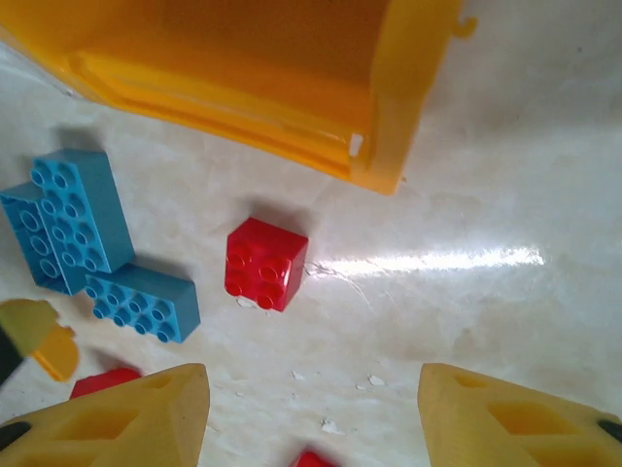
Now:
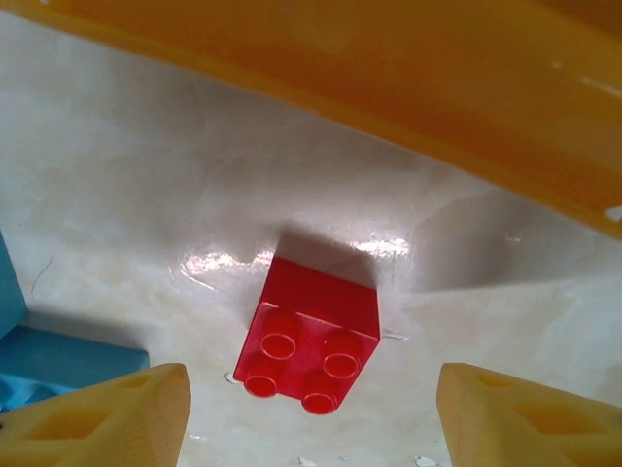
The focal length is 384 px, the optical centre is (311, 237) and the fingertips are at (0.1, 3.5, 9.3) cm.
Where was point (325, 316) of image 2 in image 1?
[264, 246]
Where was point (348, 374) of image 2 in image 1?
[274, 279]
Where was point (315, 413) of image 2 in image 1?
[264, 308]
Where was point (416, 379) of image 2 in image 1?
[350, 308]
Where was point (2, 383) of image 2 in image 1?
[118, 289]
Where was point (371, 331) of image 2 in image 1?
[290, 256]
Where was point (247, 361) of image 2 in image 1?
[226, 274]
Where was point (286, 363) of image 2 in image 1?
[245, 275]
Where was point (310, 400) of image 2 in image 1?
[260, 300]
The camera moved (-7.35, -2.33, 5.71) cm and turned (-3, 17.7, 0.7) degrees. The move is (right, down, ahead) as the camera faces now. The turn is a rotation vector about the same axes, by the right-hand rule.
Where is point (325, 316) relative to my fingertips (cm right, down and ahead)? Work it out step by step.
Match in image 1: (264, 246)
Lens distortion: small
With the camera's turn undone = (264, 246) rotated by (3, -17.7, -0.7) degrees = (135, 227)
Shift in x = 135 - 325 = -190 px
Pixels from centre = 135 - 311 = -176 px
Depth = (focal length * move right - pixels from centre * move ahead) / shift = (384 * (-7.35) - (-176) * 5.71) / (-190) = (-2822.4 - (-1004.96)) / (-190) = -1817.44 / (-190) = 9.6 cm
Right of the camera = (x - centre x) * depth / focal length = (325 - 311) * 9.6 / 384 = 0.4 cm
Down from the camera = (y - centre y) * depth / focal length = (316 - 237) * 9.6 / 384 = 2.0 cm
Offset = (right, down, depth) - fingertips = (0.4, 2.0, 9.6) - (0.1, 3.5, 9.3) = (0.3, -1.5, 0.3) cm
Between the fingers? maybe
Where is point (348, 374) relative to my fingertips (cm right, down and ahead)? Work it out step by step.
Match in image 1: (274, 279)
Lens distortion: small
With the camera's turn undone = (274, 279) rotated by (3, -17.7, -0.7) degrees = (147, 262)
Shift in x = 147 - 348 = -201 px
Pixels from centre = 147 - 311 = -164 px
Depth = (focal length * move right - pixels from centre * move ahead) / shift = (384 * (-7.35) - (-164) * 5.71) / (-201) = (-2822.4 - (-936.44)) / (-201) = -1885.96 / (-201) = 9.4 cm
Right of the camera = (x - centre x) * depth / focal length = (348 - 311) * 9.4 / 384 = 0.9 cm
Down from the camera = (y - centre y) * depth / focal length = (374 - 237) * 9.4 / 384 = 3.4 cm
Offset = (right, down, depth) - fingertips = (0.9, 3.4, 9.4) - (0.1, 3.5, 9.3) = (0.8, -0.1, 0.1) cm
Between the fingers? yes
